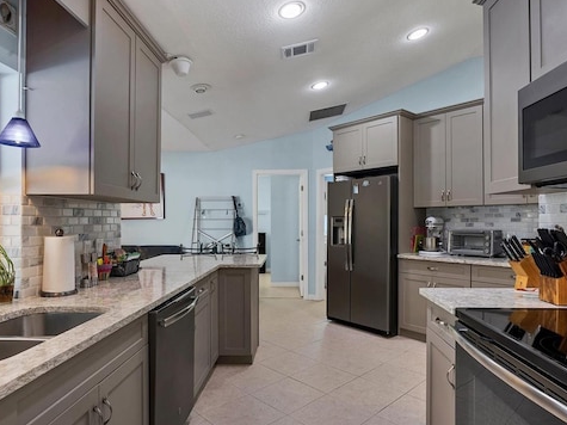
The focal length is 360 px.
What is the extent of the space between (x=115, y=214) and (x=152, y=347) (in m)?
1.36

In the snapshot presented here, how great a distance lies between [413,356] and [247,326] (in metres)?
1.56

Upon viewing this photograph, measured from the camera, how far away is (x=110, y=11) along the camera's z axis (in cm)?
192

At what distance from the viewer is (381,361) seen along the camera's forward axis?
3.16 meters

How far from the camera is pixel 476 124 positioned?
3520 millimetres

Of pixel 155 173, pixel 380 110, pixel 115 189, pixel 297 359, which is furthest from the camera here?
pixel 380 110

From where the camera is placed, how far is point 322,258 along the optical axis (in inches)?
219

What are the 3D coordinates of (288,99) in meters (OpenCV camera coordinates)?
(0.06, -1.26, 4.05)

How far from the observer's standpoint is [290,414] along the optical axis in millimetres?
2291

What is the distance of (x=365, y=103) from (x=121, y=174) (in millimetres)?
3714

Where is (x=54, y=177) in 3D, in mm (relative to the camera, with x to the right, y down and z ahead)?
(-1100, -168, 1772)

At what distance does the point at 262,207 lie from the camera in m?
9.19

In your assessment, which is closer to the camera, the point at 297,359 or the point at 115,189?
the point at 115,189

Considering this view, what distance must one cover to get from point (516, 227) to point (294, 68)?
2.59m

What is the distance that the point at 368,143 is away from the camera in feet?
13.6

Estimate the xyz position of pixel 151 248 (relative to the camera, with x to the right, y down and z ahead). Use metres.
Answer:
(-2.40, 0.67, 6.60)

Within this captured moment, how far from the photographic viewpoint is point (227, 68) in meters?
2.94

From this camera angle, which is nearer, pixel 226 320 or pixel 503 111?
pixel 503 111

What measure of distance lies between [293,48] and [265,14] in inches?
22.1

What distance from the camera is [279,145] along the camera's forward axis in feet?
19.8

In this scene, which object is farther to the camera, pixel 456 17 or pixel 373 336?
pixel 373 336

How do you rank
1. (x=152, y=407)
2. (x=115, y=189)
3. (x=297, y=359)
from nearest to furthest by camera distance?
(x=152, y=407) → (x=115, y=189) → (x=297, y=359)

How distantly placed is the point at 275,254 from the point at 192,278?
4.17 m
